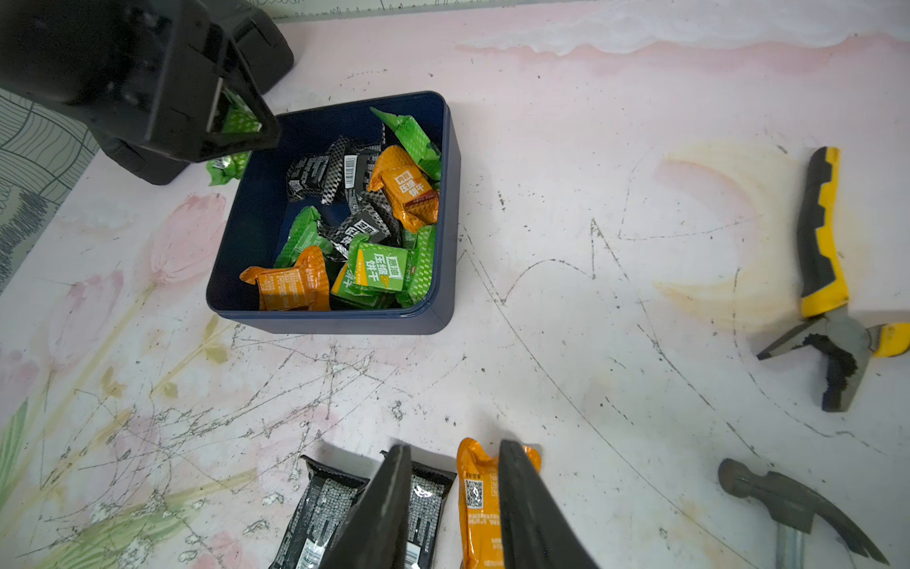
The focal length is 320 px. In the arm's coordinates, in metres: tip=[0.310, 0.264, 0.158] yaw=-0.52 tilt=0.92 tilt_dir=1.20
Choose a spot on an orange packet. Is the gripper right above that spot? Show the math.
Orange packet: pixel (475, 503)
Spot straight below the gripper: (488, 452)
Error right in the image ≈ -0.009 m
Error up in the image ≈ -0.025 m
Image right, in the arm's axes = (cos(yaw), sin(yaw)) = (cos(-0.52), sin(-0.52)) = (0.868, -0.497)
Image up, in the arm's axes = (-sin(yaw), cos(yaw)) = (0.497, 0.868)
Move = error right * image right + error up * image up = -0.009 * (0.868, -0.497) + (-0.025) * (0.497, 0.868) = (-0.020, -0.017) m
Goal = tip + move = (0.310, 0.264) + (-0.020, -0.017) = (0.290, 0.247) m
Length of the move = sqrt((-0.020)^2 + (-0.017)^2) = 0.026 m
Lined up (within 0.02 m)? 0.026 >= 0.02, so no
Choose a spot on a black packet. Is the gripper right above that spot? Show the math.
Black packet: pixel (315, 522)
Spot straight below the gripper: (488, 452)
Error right in the image ≈ -0.116 m
Error up in the image ≈ -0.040 m
Image right, in the arm's axes = (cos(yaw), sin(yaw)) = (cos(-0.52), sin(-0.52)) = (0.868, -0.497)
Image up, in the arm's axes = (-sin(yaw), cos(yaw)) = (0.497, 0.868)
Move = error right * image right + error up * image up = -0.116 * (0.868, -0.497) + (-0.040) * (0.497, 0.868) = (-0.121, 0.023) m
Goal = tip + move = (0.310, 0.264) + (-0.121, 0.023) = (0.189, 0.287) m
Length of the move = sqrt((-0.121)^2 + 0.023^2) = 0.123 m
Lined up (within 0.02 m)? 0.123 >= 0.02, so no
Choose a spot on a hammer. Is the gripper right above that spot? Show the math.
Hammer: pixel (787, 498)
Spot straight below the gripper: (488, 452)
Error right in the image ≈ 0.158 m
Error up in the image ≈ -0.019 m
Image right, in the arm's axes = (cos(yaw), sin(yaw)) = (cos(-0.52), sin(-0.52)) = (0.868, -0.497)
Image up, in the arm's axes = (-sin(yaw), cos(yaw)) = (0.497, 0.868)
Move = error right * image right + error up * image up = 0.158 * (0.868, -0.497) + (-0.019) * (0.497, 0.868) = (0.128, -0.095) m
Goal = tip + move = (0.310, 0.264) + (0.128, -0.095) = (0.438, 0.169) m
Length of the move = sqrt(0.128^2 + (-0.095)^2) = 0.159 m
Lined up (within 0.02 m)? 0.159 >= 0.02, so no
